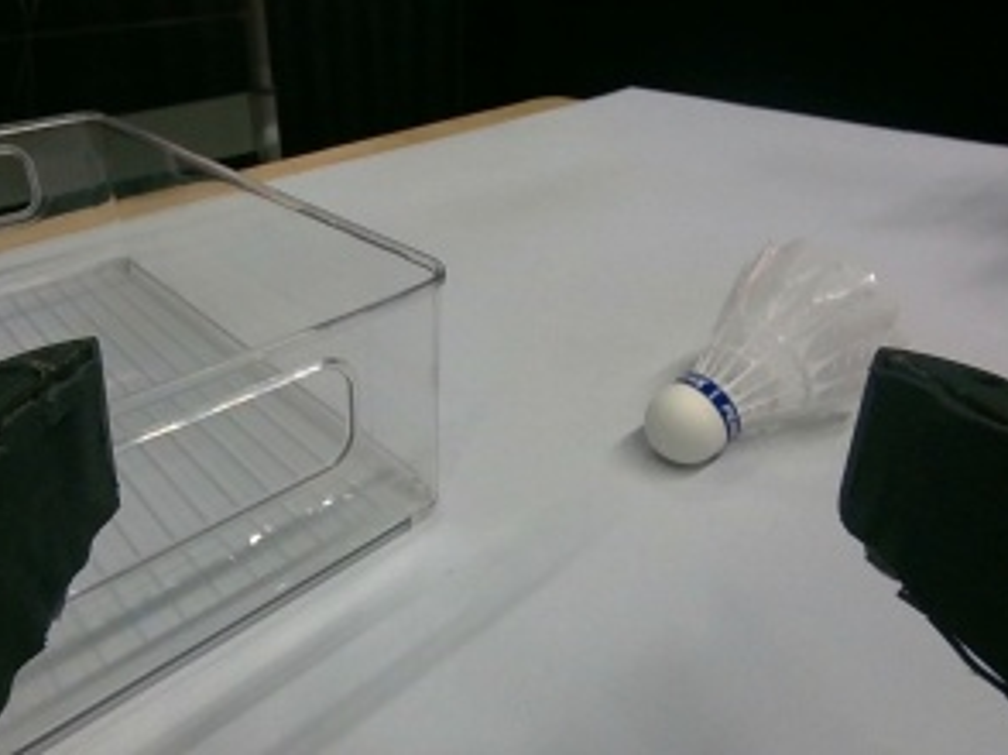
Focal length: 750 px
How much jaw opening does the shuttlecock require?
0.076m
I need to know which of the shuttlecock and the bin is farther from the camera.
The bin
